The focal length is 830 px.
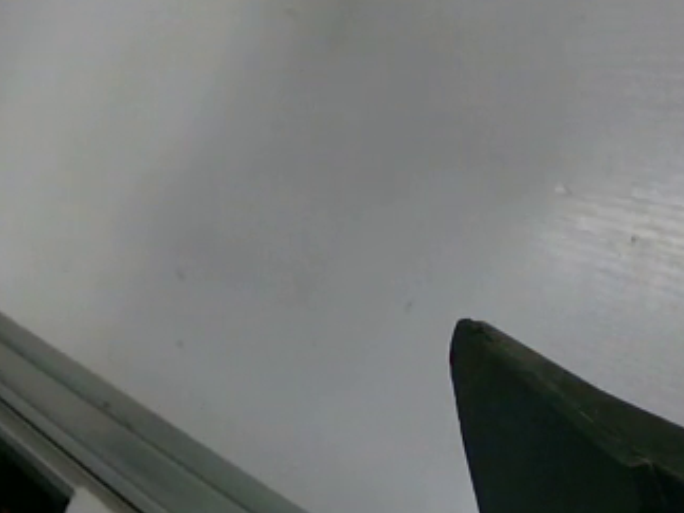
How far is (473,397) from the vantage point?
0.139 metres

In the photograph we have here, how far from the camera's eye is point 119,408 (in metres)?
0.515

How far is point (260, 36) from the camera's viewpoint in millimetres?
456

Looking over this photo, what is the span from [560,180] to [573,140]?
0.052 ft

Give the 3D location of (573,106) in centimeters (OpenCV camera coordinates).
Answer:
(8.8, -5.8, 33.0)

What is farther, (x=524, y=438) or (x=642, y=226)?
(x=642, y=226)

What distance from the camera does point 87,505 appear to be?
0.507 metres

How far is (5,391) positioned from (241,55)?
333 mm

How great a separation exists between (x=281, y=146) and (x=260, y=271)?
2.62 inches

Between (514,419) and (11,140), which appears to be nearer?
(514,419)

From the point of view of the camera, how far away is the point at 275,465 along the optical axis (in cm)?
41.4

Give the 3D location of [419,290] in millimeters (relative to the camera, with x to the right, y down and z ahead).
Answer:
(33, 15, 368)

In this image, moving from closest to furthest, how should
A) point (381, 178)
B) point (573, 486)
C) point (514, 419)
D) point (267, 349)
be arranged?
point (573, 486), point (514, 419), point (381, 178), point (267, 349)

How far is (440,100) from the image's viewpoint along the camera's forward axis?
372 millimetres

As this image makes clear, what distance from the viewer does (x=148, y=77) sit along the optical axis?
0.525m

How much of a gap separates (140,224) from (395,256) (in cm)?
20.3

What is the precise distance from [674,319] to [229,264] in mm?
235

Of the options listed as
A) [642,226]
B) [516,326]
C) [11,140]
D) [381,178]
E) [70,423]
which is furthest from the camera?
[11,140]

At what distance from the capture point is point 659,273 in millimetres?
302

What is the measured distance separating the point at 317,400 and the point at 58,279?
262 millimetres

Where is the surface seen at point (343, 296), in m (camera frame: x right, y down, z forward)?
(0.000, 0.019, 0.396)

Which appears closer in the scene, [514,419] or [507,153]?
[514,419]

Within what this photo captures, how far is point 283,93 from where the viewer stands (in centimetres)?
43.9
